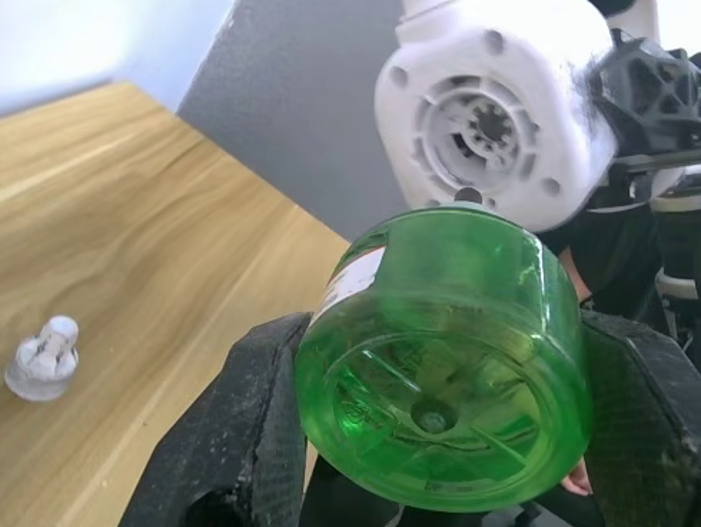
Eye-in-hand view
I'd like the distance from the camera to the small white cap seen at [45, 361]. 26.4 centimeters
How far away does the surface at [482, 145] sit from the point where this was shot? 14.3 centimeters
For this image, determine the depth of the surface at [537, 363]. 7.2 centimeters
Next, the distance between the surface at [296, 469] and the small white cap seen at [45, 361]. 22.4 centimeters
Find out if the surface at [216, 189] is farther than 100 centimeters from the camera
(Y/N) N
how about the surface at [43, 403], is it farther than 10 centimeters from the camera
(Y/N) Y
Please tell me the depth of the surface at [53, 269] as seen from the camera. 33.3 centimeters
